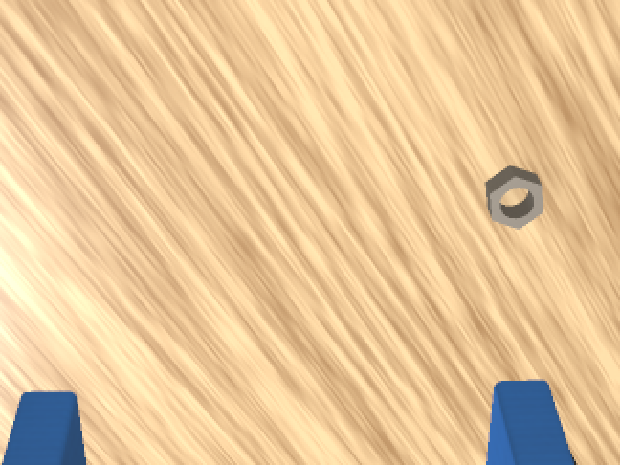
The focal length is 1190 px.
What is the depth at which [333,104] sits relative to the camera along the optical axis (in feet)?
0.932

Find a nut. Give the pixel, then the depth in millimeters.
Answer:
(523, 207), 297 millimeters

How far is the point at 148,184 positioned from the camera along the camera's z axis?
29.2 cm

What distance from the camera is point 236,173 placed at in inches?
11.47

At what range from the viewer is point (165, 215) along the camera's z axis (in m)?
0.296

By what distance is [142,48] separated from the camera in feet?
0.902

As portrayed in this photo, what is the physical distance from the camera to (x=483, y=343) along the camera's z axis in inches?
12.59

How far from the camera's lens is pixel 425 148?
0.291 m
